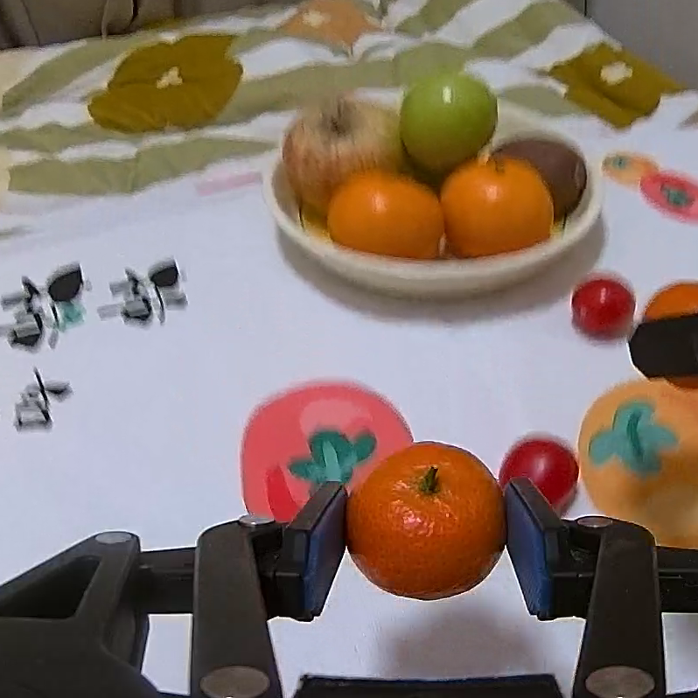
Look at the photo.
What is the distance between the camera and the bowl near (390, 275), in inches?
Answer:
12.3
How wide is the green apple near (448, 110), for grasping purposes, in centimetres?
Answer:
5.1
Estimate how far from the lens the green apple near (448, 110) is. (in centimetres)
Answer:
32.9
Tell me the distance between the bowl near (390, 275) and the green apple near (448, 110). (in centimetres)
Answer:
9.6
